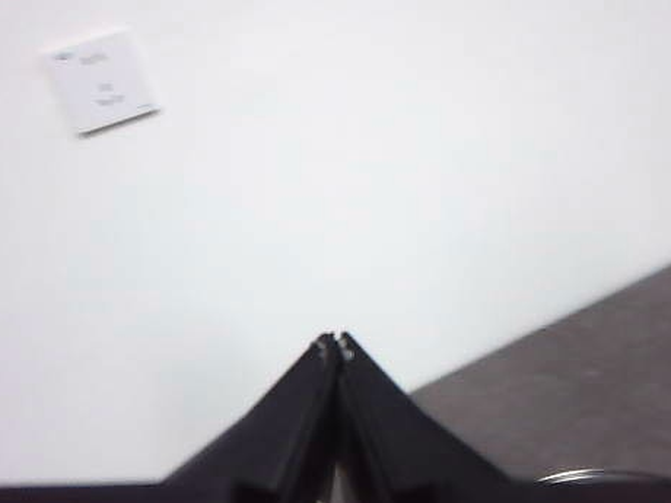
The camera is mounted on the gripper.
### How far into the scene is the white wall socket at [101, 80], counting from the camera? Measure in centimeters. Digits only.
67.7

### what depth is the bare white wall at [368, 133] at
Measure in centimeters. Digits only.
79.8

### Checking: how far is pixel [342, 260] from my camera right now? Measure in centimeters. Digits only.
84.5

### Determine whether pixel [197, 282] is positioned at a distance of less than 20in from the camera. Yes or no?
no

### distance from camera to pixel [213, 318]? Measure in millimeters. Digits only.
810

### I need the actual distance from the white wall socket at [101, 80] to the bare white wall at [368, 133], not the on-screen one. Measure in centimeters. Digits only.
30.8

